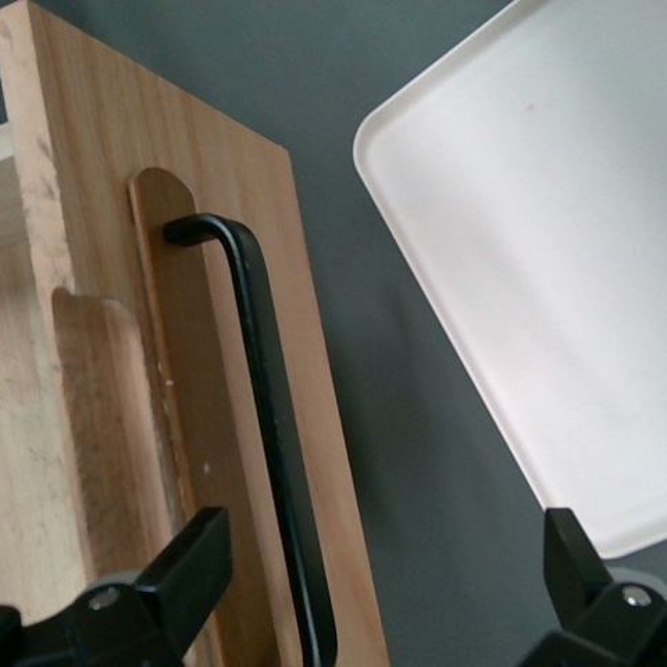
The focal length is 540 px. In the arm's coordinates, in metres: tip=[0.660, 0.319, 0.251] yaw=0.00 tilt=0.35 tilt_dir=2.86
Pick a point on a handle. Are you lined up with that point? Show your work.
Handle: at (273, 418)
Spot straight below the gripper: (523, 391)
Gap right in the picture ≈ -0.039 m
Gap up in the picture ≈ 0.027 m, after correcting for the viewing angle (in raw pixels, the point is below the landing spot)
Picture right, in the arm's axes = (cos(yaw), sin(yaw)) = (cos(0.00), sin(0.00)) = (1.000, 0.000)
Picture up, in the arm's axes = (-sin(yaw), cos(yaw)) = (0.000, 1.000)
Move = gap right × picture right + gap up × picture up = -0.039 × (1.000, 0.000) + 0.027 × (0.000, 1.000) = (-0.039, 0.027) m
New position = tip + move = (0.660, 0.319) + (-0.039, 0.027) = (0.621, 0.346) m
Distance to move = √((-0.039)² + 0.027²) = 0.047 m
Lined up (within 0.02 m)? 0.047 ≥ 0.02, so no
